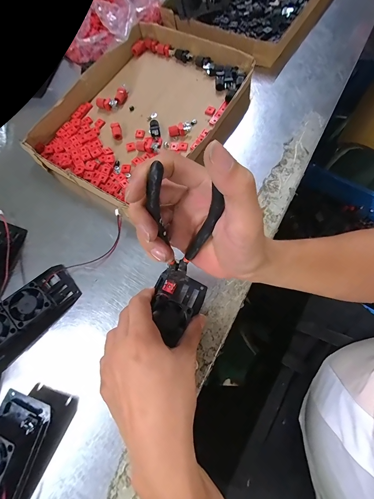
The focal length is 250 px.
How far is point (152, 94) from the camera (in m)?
0.372
